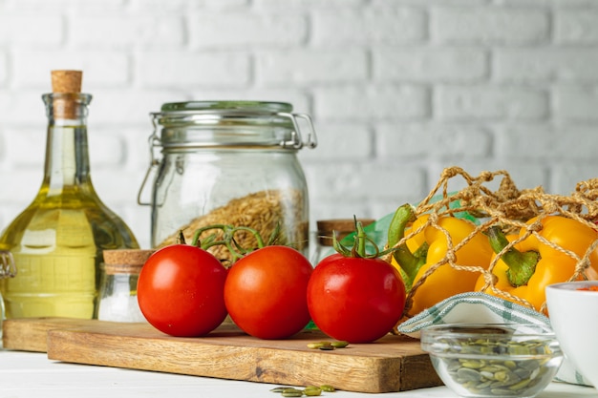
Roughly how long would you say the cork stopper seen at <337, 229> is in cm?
5.1 cm

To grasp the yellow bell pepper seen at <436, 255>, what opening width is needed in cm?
8.4 cm

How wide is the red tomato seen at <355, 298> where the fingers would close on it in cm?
7.0 cm

